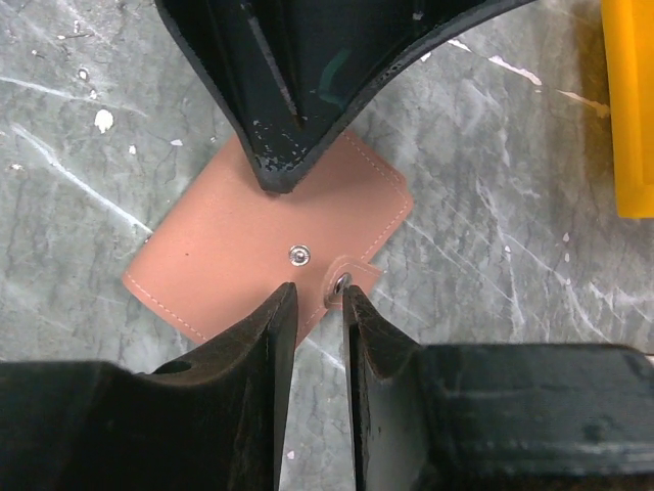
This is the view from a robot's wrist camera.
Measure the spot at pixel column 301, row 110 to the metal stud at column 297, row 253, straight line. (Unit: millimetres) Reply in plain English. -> Taking depth into account, the spot at pixel column 301, row 110 and the metal stud at column 297, row 253 are 62 mm apart.
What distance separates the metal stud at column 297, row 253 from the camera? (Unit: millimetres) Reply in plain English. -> The distance between the camera and the metal stud at column 297, row 253 comes out to 162 mm.
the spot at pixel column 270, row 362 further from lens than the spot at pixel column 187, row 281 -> No.
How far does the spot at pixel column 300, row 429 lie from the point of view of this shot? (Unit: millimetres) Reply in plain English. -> Along the camera's viewing axis, the spot at pixel column 300, row 429 is 194 mm out.
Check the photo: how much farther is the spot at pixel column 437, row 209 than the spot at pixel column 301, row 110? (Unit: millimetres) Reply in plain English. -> From the camera, the spot at pixel column 437, row 209 is more distant than the spot at pixel column 301, row 110 by 78 mm.
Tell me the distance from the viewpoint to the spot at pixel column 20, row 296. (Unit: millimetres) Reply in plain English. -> The z-distance from the camera to the spot at pixel column 20, row 296 is 162 mm.
